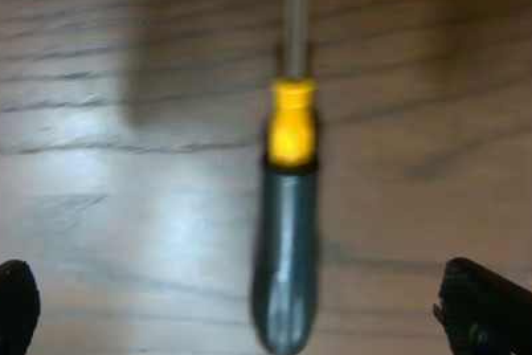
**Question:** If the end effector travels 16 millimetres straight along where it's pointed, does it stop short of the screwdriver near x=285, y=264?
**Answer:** Yes.

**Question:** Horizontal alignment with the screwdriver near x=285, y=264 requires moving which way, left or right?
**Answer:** Right.

